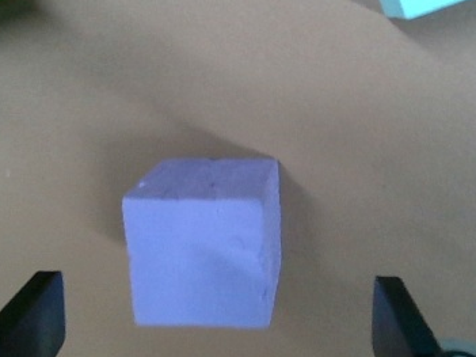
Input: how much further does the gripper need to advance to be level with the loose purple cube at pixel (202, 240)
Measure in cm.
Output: Close to 5.6 centimeters.
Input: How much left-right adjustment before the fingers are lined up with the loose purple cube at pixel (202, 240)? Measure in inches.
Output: 0.4 inches left to line up with the loose purple cube at pixel (202, 240).
